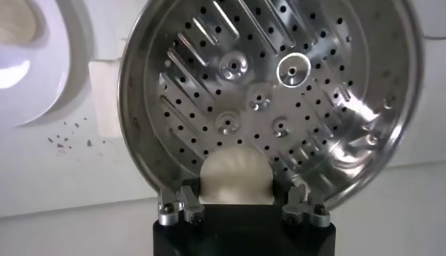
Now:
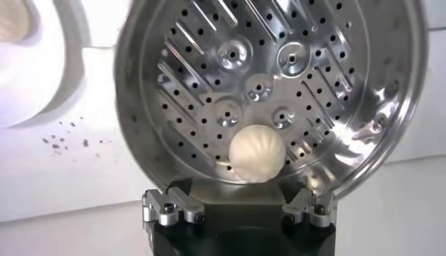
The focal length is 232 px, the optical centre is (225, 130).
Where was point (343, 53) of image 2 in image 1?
[342, 66]
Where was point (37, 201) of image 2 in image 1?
[41, 198]
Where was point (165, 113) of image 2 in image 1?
[167, 121]
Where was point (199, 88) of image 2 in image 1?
[201, 97]
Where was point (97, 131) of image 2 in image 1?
[100, 131]
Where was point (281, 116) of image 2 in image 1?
[280, 125]
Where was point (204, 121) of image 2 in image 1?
[205, 129]
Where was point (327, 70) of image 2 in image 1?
[326, 82]
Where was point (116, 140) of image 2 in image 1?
[119, 141]
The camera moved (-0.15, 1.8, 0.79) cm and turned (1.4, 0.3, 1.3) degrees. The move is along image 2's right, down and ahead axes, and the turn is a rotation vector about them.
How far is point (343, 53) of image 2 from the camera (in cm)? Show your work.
Match in image 1: (342, 66)
Lens distortion: small
Corrected for the turn = (342, 66) rotated by (-1.4, -0.3, -1.3) degrees = (338, 70)
Disparity in y = 70 - 53 = 17 px
Pixels from centre = 70 - 130 = -60 px
Depth = (focal length * move down - pixels from centre * move ahead) / disparity = (232 * 1.8 - (-60) * 0.79) / 17 = (417.6 - (-47.4)) / 17 = 465 / 17 = 27.4 cm
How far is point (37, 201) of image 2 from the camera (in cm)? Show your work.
Match in image 1: (41, 198)
Lens distortion: small
Corrected for the turn = (41, 198) rotated by (-1.4, -0.3, -1.3) degrees = (39, 209)
Disparity in y = 209 - 201 = 8 px, too small to triangulate
Estimated depth ~ 47.8 cm
